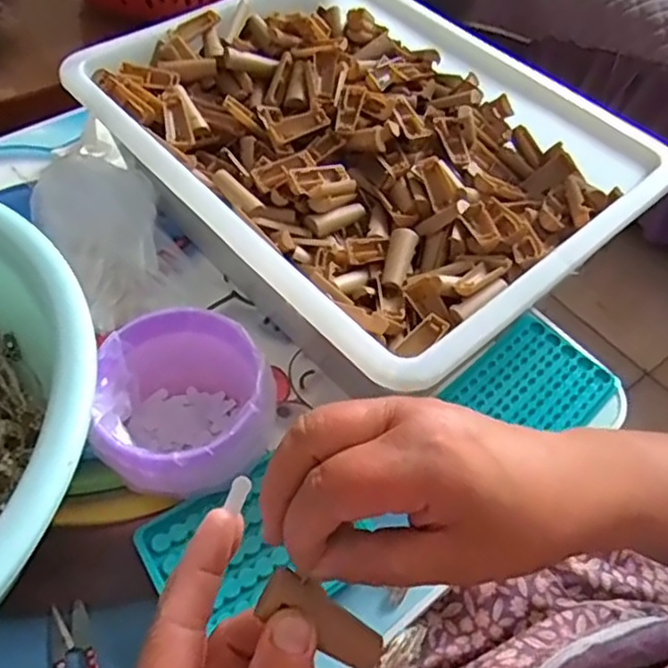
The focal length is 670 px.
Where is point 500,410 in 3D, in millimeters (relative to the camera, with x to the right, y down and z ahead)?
(127, 58, 515)

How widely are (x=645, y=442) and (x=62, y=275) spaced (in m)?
0.338

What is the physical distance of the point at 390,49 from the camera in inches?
24.33

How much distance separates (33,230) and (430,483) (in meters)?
0.317

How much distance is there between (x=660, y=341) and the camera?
117.2 centimetres

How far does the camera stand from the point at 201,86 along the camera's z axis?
0.592 m

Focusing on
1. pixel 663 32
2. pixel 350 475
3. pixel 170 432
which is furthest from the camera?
pixel 663 32

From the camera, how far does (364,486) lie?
243 millimetres

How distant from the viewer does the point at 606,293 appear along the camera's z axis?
4.011ft

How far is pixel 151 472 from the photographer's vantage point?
1.343ft

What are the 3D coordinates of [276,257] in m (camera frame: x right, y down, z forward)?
(-0.037, -0.050, 0.440)

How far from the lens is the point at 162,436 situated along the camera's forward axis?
0.487m

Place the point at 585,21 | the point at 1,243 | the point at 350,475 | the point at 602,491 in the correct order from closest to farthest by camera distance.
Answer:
the point at 350,475
the point at 602,491
the point at 1,243
the point at 585,21

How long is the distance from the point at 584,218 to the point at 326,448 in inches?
13.32

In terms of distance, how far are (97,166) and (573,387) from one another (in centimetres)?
42.5

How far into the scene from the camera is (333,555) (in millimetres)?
264

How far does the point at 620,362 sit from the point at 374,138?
808 mm

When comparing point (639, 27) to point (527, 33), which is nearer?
point (639, 27)

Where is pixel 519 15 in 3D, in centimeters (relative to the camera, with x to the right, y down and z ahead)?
(35.1, -60.2, 124.1)

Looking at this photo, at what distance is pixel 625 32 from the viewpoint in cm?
107.6

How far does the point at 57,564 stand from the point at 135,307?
7.78 inches

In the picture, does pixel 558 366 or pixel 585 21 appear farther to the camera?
pixel 585 21

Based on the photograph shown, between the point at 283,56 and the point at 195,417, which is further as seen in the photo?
the point at 283,56
